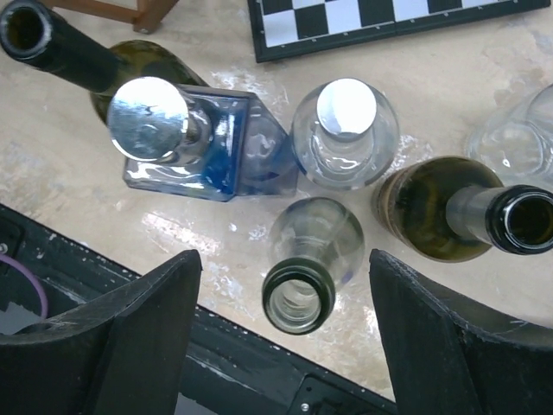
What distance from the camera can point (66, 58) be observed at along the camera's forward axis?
7.36 inches

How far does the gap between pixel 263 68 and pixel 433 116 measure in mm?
207

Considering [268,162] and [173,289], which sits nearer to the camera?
[173,289]

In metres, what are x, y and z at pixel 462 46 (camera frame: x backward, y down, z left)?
(-0.416, -0.182, -0.210)

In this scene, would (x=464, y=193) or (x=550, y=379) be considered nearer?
(x=550, y=379)

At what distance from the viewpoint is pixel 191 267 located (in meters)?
0.141

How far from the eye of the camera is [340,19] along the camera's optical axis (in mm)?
416

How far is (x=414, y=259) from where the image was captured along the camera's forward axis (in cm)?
43.2

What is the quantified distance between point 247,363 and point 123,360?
15.88 inches

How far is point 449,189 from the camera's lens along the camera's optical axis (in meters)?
0.223

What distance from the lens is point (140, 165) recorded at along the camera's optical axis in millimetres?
183

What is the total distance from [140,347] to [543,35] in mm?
503

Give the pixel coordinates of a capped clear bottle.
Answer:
(346, 129)

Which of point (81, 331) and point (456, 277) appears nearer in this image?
point (81, 331)

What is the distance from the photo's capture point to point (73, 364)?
73 millimetres

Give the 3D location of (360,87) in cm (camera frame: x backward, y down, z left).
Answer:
(-20.2, -6.5, -4.6)

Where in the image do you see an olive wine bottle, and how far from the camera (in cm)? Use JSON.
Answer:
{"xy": [432, 207], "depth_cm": 23.0}

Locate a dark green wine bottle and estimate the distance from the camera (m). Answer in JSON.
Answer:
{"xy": [86, 65], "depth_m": 0.202}

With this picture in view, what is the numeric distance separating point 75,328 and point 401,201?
22.7 centimetres

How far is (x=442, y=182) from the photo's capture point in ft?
0.756
